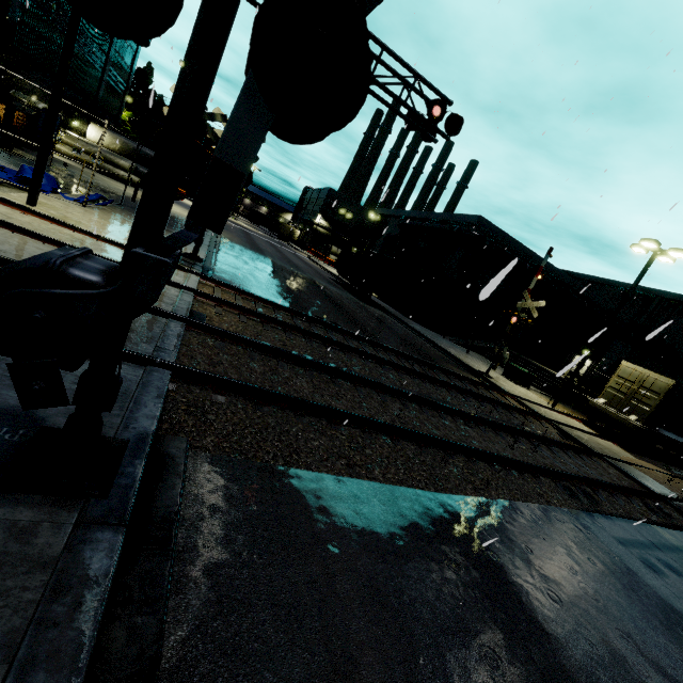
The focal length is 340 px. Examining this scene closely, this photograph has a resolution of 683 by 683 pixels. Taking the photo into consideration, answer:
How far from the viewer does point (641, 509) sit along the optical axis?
9.70 m

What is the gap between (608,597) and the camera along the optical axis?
5.05 m

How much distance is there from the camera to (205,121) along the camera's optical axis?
1069 cm

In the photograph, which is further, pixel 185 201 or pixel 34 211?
pixel 185 201

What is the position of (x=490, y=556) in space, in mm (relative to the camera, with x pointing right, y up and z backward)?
(2035, -2939, -4668)

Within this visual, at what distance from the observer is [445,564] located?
4.14 metres

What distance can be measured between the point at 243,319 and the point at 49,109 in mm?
7333

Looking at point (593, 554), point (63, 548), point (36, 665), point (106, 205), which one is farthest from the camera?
point (106, 205)

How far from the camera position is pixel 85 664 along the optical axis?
5.86 ft

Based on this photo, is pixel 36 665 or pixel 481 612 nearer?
pixel 36 665

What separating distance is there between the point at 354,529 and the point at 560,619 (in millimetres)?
2779

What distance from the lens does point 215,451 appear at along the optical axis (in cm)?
405

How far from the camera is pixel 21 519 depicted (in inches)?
90.0

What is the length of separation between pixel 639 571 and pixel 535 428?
7686 mm

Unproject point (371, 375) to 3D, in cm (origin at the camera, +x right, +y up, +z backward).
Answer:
(90, -100, -1015)

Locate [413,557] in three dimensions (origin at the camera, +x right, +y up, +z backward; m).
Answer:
(0.84, -2.53, -3.99)

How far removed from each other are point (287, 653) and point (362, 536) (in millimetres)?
1565

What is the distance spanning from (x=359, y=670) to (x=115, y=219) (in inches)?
606

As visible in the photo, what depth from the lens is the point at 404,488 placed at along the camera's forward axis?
5.29 m

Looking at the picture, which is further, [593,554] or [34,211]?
[34,211]

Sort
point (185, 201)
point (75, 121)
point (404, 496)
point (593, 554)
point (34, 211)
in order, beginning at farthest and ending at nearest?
point (185, 201), point (75, 121), point (34, 211), point (593, 554), point (404, 496)

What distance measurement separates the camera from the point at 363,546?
379cm

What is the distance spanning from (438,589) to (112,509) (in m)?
3.32
